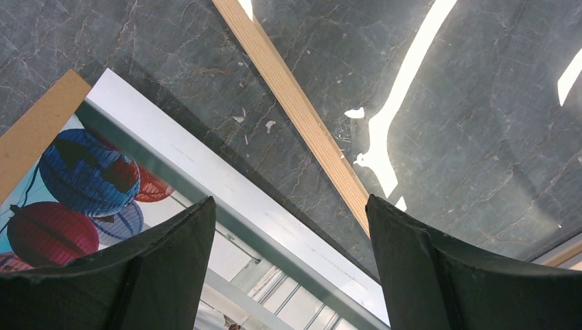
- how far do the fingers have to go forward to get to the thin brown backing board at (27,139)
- Still 6.7 cm.
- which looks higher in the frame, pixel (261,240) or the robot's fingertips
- The robot's fingertips are higher in the frame.
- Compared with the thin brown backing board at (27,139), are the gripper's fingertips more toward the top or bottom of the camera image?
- The gripper's fingertips are closer to the bottom edge than the thin brown backing board at (27,139).
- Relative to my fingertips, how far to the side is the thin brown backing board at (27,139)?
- Best guess: 18.7 cm to the left.
